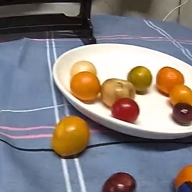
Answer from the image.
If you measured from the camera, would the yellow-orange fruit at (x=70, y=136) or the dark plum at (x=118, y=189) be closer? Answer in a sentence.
Measured from the camera, the closer of the yellow-orange fruit at (x=70, y=136) and the dark plum at (x=118, y=189) is the dark plum.

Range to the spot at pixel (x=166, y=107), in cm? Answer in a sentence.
The range from the camera to the spot at pixel (x=166, y=107) is 31.9 cm.

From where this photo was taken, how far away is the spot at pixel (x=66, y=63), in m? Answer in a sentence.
The distance from the camera to the spot at pixel (x=66, y=63) is 0.352 m.

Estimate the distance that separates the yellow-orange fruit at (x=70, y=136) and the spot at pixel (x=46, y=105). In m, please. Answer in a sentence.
distance from the yellow-orange fruit at (x=70, y=136) to the spot at pixel (x=46, y=105) is roughly 0.093 m

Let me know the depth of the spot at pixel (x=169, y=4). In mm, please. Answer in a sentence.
The spot at pixel (x=169, y=4) has a depth from the camera of 1204 mm.

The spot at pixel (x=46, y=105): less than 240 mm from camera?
No.

